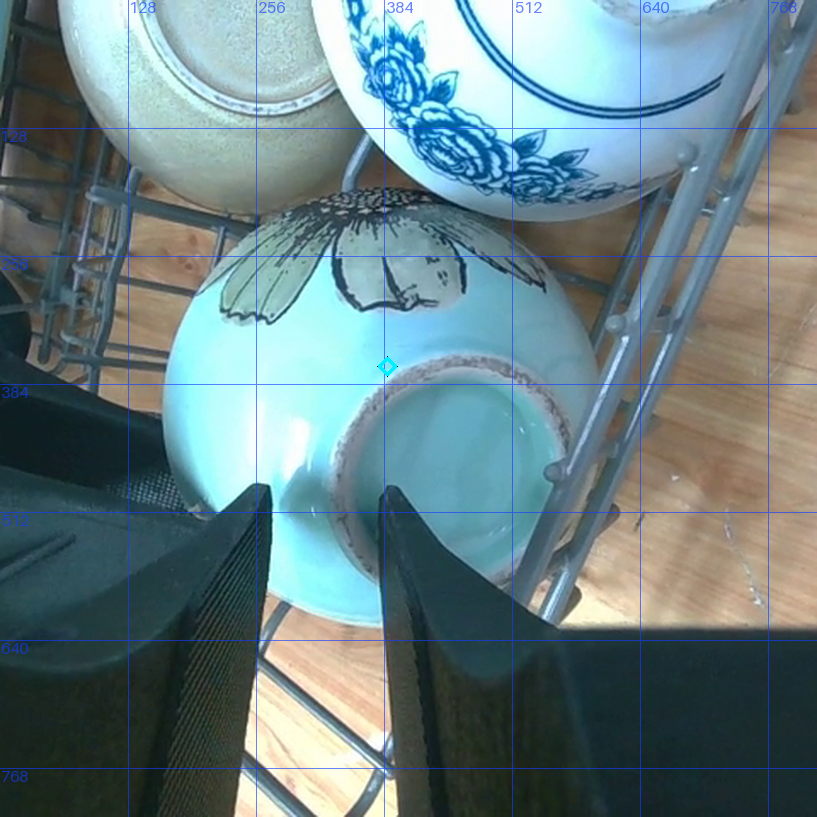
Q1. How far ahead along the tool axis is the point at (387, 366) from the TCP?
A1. 0.018 m

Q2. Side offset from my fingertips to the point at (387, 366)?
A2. 0.013 m to the right

